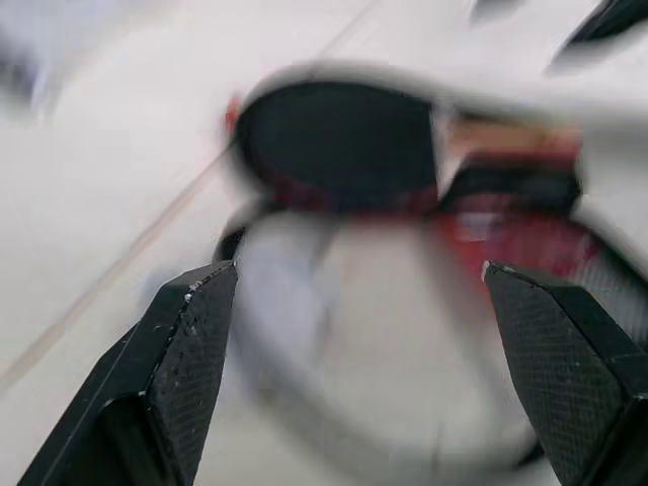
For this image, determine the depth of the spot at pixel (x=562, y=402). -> Looking through the camera, the spot at pixel (x=562, y=402) is about 7.0 centimeters away.
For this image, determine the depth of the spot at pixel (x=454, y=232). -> Looking through the camera, the spot at pixel (x=454, y=232) is about 27.2 centimeters away.
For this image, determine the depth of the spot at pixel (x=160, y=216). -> Looking through the camera, the spot at pixel (x=160, y=216) is about 27.6 centimeters away.
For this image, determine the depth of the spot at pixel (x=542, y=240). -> Looking through the camera, the spot at pixel (x=542, y=240) is about 26.9 centimeters away.
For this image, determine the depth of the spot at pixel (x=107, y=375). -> Looking through the camera, the spot at pixel (x=107, y=375) is about 6.0 centimeters away.
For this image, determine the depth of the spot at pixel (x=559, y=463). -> Looking through the camera, the spot at pixel (x=559, y=463) is about 7.1 centimeters away.
